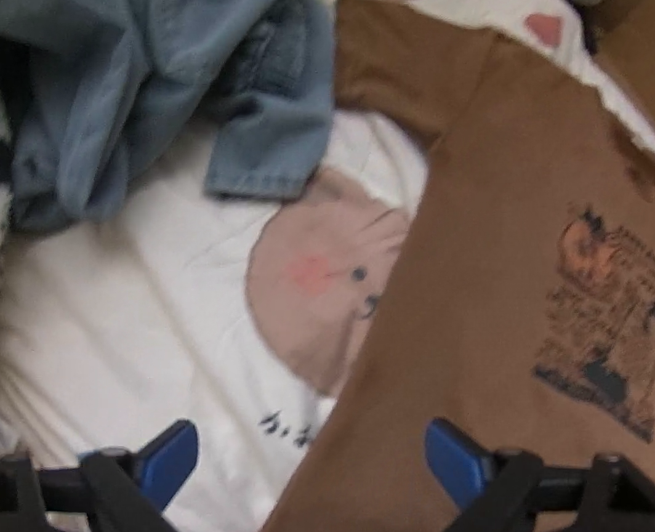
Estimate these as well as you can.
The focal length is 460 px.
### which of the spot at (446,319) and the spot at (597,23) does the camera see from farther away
The spot at (597,23).

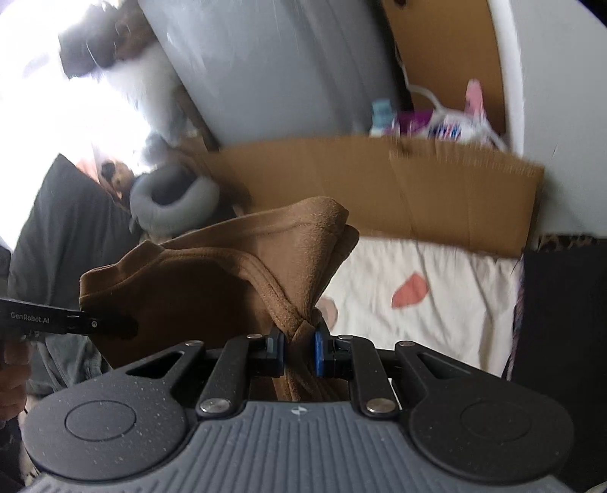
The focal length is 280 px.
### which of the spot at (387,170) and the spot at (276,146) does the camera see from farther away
The spot at (276,146).

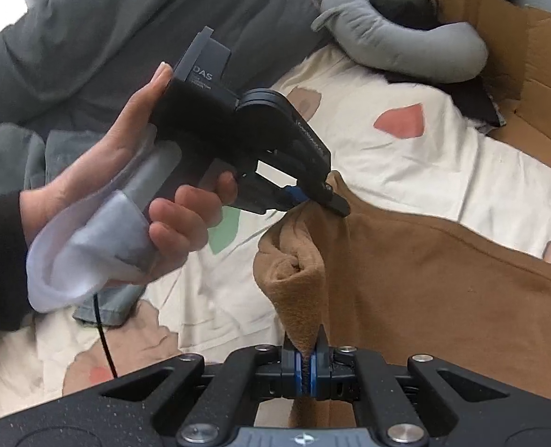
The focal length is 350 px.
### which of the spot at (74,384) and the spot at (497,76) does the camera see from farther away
The spot at (497,76).

